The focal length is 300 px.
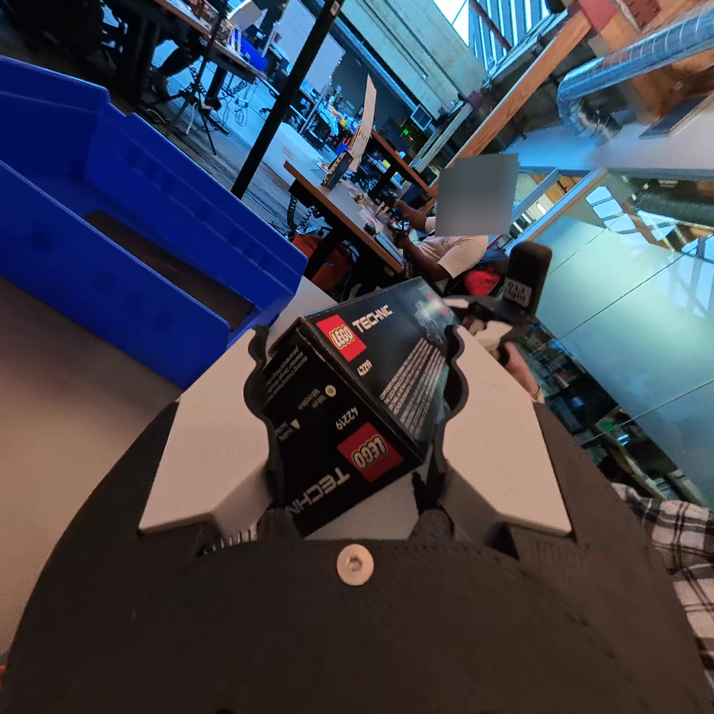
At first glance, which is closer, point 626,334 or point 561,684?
point 561,684

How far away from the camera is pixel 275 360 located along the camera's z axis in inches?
5.29

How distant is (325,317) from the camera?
13.8cm

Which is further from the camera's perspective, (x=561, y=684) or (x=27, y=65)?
(x=27, y=65)

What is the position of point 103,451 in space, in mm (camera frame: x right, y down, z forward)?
(-177, 66, 209)

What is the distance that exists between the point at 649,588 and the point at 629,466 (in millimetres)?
3119

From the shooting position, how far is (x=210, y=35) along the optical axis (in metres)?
2.073

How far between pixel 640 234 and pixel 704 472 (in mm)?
2175

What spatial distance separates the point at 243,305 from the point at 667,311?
2680 mm

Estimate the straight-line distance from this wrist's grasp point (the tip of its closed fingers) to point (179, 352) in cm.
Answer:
17.3

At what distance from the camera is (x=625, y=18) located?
2682mm

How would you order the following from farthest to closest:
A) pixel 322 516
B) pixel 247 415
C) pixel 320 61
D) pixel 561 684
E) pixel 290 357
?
pixel 320 61, pixel 322 516, pixel 290 357, pixel 247 415, pixel 561 684

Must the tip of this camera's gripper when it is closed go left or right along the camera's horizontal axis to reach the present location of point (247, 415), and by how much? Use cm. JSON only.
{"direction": "left", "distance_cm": 3.0}

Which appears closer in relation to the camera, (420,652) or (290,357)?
(420,652)

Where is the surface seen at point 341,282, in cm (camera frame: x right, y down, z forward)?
(-12.1, -58.7, 235.7)

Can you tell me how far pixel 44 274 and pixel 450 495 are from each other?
31.3cm

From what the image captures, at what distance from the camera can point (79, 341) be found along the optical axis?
0.245m

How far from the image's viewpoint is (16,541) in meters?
0.160

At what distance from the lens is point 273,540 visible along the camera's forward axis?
0.179 ft

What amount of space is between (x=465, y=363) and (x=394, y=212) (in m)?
2.228

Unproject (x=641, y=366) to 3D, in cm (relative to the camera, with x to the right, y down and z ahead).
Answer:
(181.0, 6.3, 190.7)

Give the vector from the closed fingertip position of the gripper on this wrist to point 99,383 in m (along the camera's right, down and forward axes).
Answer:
(-0.201, 0.037, 0.082)

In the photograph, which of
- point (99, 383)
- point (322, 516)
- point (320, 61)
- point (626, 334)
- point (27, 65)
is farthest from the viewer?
point (320, 61)

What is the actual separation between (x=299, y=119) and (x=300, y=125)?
0.253 feet

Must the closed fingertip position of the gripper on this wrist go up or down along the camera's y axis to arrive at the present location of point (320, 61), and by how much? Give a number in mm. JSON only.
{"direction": "up", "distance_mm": 4337}

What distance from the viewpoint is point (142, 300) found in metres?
0.220

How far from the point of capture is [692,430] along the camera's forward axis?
60.46 inches
